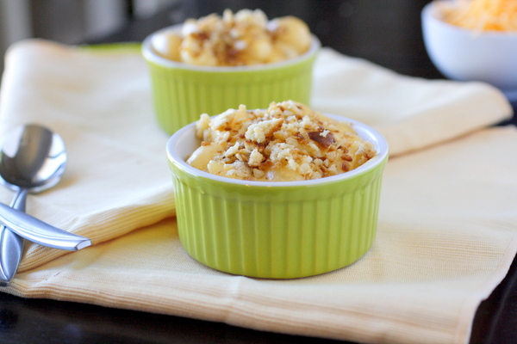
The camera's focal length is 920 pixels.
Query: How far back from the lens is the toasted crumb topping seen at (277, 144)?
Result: ~38.5 cm
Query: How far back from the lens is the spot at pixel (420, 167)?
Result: ~48.6 cm
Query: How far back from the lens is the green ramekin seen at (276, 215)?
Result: ~36.6 cm
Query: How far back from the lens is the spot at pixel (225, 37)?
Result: ~52.0 cm
